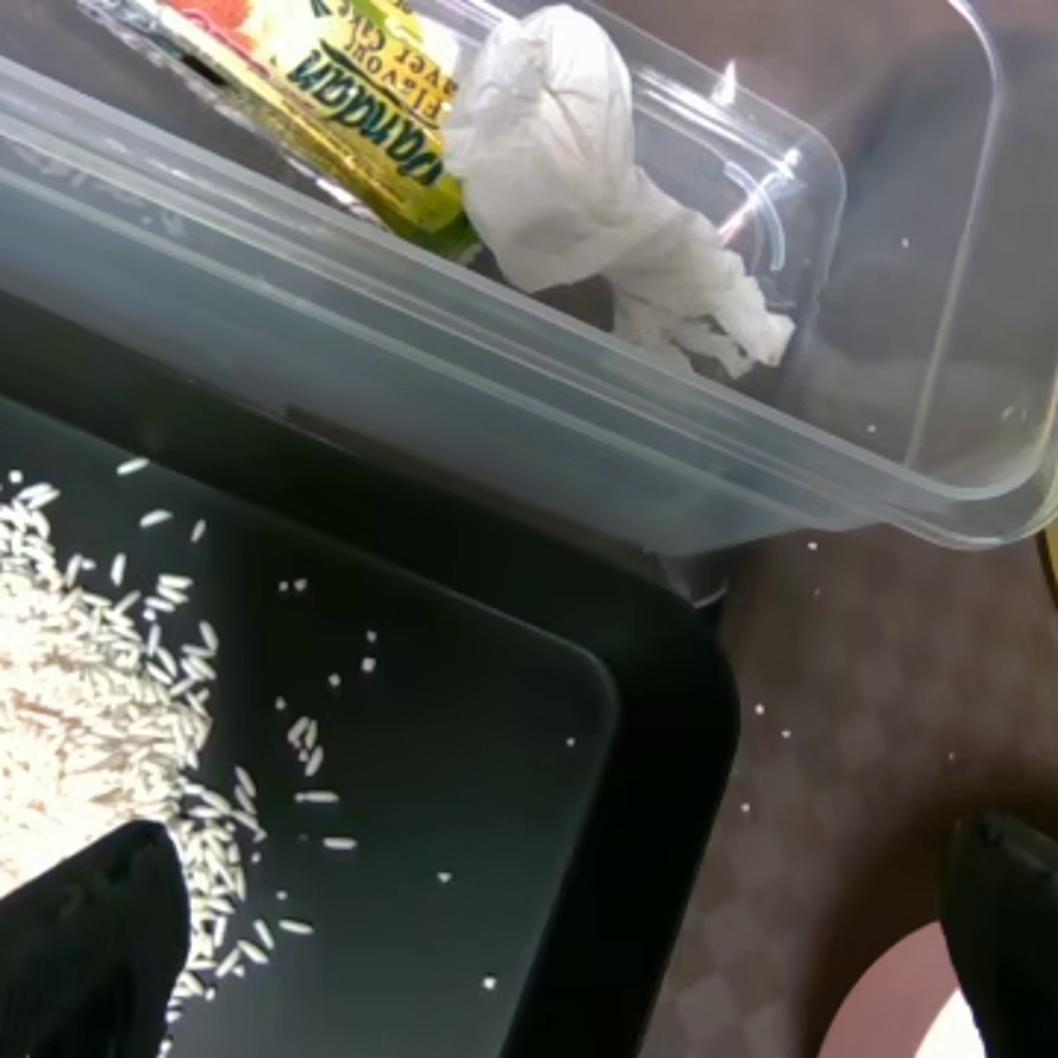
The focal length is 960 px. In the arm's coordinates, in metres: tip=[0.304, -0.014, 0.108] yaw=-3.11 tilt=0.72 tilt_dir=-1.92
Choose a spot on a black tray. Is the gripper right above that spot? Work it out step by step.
Black tray: pixel (580, 768)
Spot straight below the gripper: (383, 792)
Gap right in the picture ~ 0.043 m
Gap up in the picture ~ 0.005 m
Picture right, in the arm's axes = (cos(yaw), sin(yaw)) = (cos(-3.11), sin(-3.11)) = (-1.000, -0.032)
Picture up, in the arm's axes = (-sin(yaw), cos(yaw)) = (0.032, -1.000)
Move = gap right * picture right + gap up * picture up = 0.043 * (-1.000, -0.032) + 0.005 * (0.032, -1.000) = (-0.043, -0.006) m
Goal = tip + move = (0.304, -0.014) + (-0.043, -0.006) = (0.261, -0.020) m
Length of the move = sqrt((-0.043)**2 + (-0.006)**2) = 0.043 m
Lined up (within 0.02 m)? 0.043 >= 0.02, so no
